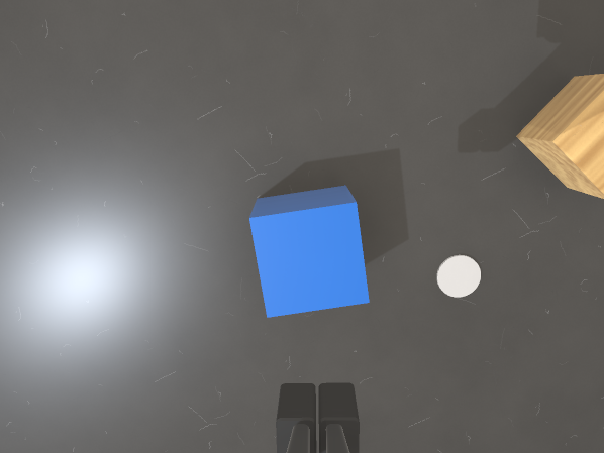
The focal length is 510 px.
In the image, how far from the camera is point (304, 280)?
243 mm

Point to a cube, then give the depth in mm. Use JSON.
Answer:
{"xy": [309, 251], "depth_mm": 240}

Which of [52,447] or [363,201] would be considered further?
[52,447]

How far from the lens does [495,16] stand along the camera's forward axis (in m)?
0.263

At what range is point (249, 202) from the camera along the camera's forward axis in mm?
285

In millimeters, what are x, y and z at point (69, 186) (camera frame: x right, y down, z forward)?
(-127, -22, 281)

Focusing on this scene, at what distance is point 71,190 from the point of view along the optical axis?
0.924 ft

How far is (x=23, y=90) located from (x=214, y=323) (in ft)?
0.531

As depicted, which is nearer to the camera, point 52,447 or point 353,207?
point 353,207

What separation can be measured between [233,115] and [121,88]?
60 millimetres

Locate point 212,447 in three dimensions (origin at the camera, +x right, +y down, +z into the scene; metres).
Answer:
(-0.056, 0.138, 0.321)

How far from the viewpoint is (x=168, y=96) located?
0.271 m

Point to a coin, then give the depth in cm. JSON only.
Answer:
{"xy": [459, 275], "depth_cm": 29.4}

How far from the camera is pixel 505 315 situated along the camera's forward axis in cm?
30.3

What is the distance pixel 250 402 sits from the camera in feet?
1.029

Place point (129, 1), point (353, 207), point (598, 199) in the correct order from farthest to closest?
point (598, 199) > point (129, 1) > point (353, 207)

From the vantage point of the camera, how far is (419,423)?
0.319 metres

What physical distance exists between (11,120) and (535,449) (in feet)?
1.197

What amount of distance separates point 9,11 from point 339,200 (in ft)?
0.630
